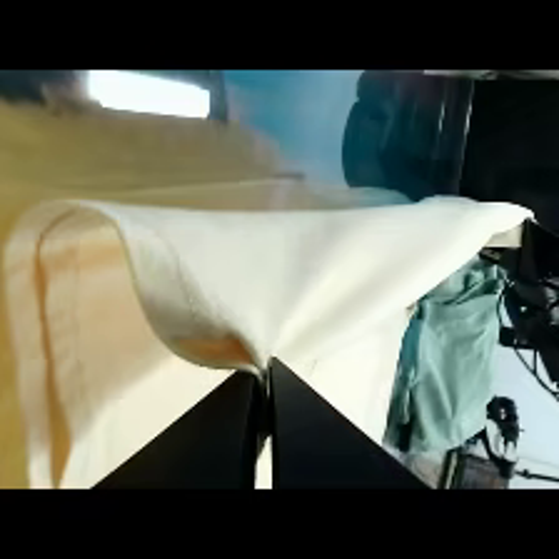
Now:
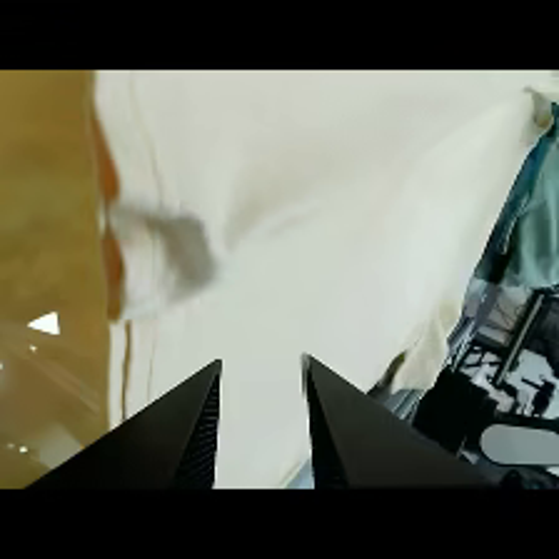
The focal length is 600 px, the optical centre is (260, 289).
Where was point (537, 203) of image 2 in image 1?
[424, 375]
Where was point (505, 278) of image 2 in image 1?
[412, 445]
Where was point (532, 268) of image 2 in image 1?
[435, 432]
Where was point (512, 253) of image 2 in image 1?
[413, 421]
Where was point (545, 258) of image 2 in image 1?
[444, 422]
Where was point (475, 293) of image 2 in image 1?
hidden
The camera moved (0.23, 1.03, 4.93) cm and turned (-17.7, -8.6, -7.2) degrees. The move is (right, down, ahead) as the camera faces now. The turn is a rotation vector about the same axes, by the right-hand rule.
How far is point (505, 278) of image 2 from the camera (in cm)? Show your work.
In image 1: (412, 445)
Lens distortion: small
With the camera's turn undone = (412, 445) rotated by (17.7, 8.6, 7.2) degrees = (495, 283)
Parallax in x = 495 - 505 = -10 px
Pixels from centre = 495 - 260 = 235 px
Depth = (focal length * move right - pixels from centre * move ahead) / parallax = (600 * 0.23 - 235 * 4.93) / (-10) = (138 - 1158.55) / (-10) = -1020.55 / (-10) = 102.1 cm
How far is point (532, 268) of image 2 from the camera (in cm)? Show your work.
In image 1: (435, 432)
Lens distortion: small
With the camera's turn undone = (435, 432) rotated by (17.7, 8.6, 7.2) degrees = (523, 274)
Parallax in x = 523 - 532 = -9 px, too small to triangulate
Estimated depth ~ 97.3 cm
